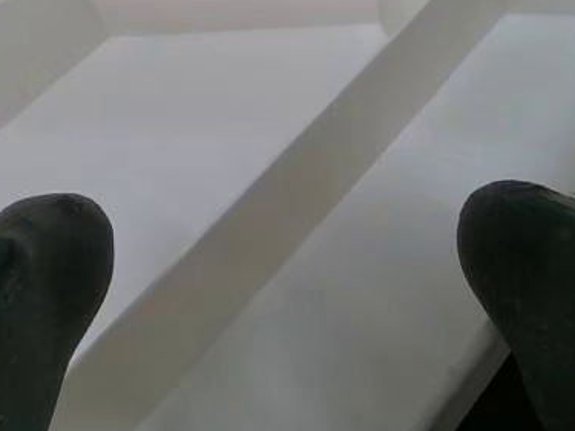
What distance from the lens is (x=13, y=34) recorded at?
0.614 feet

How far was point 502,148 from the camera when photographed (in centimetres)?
15.9

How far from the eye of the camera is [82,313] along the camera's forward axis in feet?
0.296

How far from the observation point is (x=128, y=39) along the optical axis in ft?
0.699

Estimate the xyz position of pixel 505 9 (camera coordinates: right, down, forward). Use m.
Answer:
(0.062, -0.059, 0.181)

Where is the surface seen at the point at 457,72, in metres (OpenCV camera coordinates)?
(0.046, -0.039, 0.174)

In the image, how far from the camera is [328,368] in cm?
13.4

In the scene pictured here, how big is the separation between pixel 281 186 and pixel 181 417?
0.053 metres

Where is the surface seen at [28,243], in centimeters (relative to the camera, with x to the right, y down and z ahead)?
(-3.0, 0.3, 7.2)

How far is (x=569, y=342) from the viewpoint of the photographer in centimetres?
8.2

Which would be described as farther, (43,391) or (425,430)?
(425,430)

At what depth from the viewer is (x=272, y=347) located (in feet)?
0.457

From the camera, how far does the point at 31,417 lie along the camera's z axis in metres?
0.072

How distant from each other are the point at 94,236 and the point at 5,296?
32mm

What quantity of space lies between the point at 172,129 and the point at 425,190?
0.078 meters

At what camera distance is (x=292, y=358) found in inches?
5.40

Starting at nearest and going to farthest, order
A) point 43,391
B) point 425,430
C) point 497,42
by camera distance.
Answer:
point 43,391
point 425,430
point 497,42

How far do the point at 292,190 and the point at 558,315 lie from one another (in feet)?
0.223

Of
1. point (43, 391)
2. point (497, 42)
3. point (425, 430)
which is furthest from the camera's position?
point (497, 42)

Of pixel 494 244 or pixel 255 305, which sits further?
pixel 255 305

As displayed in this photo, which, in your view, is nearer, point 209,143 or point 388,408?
point 388,408

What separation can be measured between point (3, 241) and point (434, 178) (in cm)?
11.1

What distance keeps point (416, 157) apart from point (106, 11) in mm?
116
